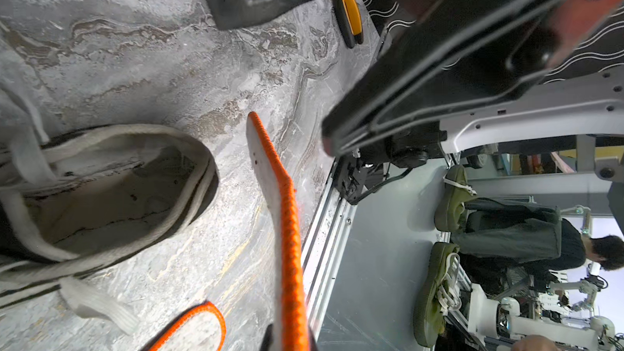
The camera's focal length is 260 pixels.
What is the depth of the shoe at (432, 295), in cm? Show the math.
Actual span ≈ 24.7 cm
Edges: (424, 346), (442, 242)
Apparent span = √((442 − 424)² + (346 − 242)²) = 106 px
Depth = focal length × actual span ÷ apparent span = 260 × 24.7 ÷ 106 = 60.6 cm
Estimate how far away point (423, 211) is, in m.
0.677
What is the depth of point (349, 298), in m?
0.445
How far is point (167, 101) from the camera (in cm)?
25.1
